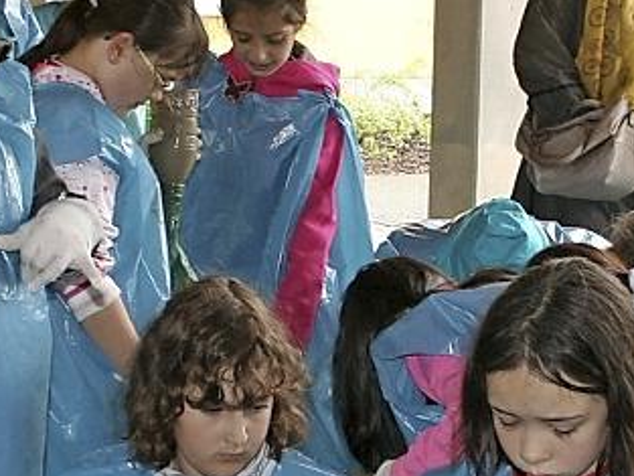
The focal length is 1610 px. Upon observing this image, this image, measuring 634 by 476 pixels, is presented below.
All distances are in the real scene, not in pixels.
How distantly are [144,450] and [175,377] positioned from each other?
13cm

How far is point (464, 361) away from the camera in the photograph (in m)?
2.51

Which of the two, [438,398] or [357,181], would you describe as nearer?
[438,398]

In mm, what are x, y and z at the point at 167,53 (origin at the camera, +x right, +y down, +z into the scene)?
(-291, -357, 3117)

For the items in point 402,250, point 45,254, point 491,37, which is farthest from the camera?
point 491,37

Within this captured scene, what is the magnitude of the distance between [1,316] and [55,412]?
47 centimetres

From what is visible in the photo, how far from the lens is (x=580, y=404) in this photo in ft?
7.04

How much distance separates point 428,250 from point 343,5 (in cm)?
974

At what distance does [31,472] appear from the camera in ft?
9.29

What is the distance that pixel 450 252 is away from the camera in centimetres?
366

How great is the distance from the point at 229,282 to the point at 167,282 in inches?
28.5

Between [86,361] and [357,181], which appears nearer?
[86,361]

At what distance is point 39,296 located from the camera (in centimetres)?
286

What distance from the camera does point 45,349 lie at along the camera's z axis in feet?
9.37

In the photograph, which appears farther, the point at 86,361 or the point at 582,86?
the point at 582,86

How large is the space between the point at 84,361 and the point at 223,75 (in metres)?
1.39

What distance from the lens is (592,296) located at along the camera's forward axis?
85.9 inches

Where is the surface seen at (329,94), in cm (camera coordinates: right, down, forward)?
(3, -37, 420)

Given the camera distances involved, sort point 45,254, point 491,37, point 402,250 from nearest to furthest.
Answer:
point 45,254
point 402,250
point 491,37

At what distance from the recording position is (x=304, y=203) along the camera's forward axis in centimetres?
410

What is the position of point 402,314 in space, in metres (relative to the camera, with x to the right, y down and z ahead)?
(0.16, 0.14, 2.98)

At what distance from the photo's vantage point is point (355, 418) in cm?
324

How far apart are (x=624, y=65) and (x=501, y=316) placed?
7.08 feet
